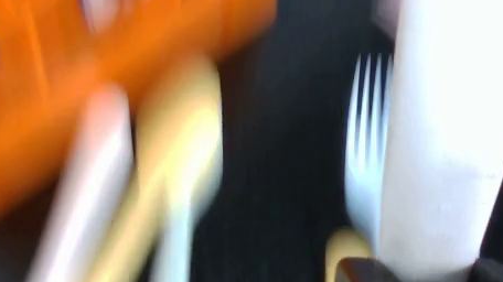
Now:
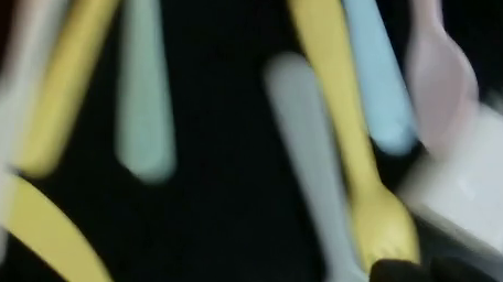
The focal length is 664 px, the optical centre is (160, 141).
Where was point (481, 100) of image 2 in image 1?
out of view
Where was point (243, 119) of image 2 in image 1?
out of view
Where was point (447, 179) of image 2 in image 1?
out of view
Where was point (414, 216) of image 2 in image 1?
out of view
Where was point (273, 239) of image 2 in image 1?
out of view
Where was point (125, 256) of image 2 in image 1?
out of view
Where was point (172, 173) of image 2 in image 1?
out of view
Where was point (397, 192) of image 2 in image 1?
out of view
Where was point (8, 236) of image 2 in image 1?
out of view
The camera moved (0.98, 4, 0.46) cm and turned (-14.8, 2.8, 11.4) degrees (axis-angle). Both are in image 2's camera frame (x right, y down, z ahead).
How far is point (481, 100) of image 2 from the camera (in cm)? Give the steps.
In image 1: out of view, so can't triangulate
Estimated depth ~ 31.6 cm
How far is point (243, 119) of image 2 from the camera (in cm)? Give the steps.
In image 1: out of view, so can't triangulate
Estimated depth ~ 31.4 cm
